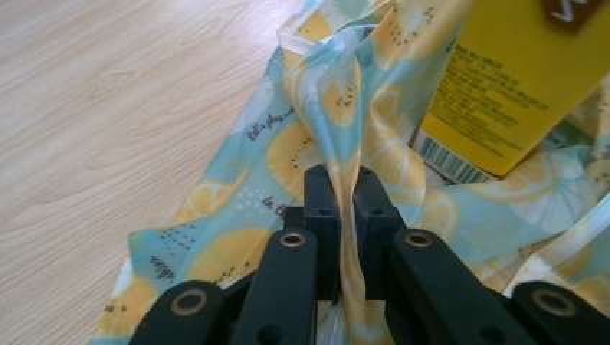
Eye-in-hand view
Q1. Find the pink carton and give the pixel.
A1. No pink carton in view.

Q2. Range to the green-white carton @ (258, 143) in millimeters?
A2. Not visible.

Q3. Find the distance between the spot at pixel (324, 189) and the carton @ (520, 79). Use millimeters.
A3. 69

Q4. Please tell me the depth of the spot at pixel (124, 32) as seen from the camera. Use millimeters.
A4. 232

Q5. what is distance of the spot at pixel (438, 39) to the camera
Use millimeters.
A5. 129

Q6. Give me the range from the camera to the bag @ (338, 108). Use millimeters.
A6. 113

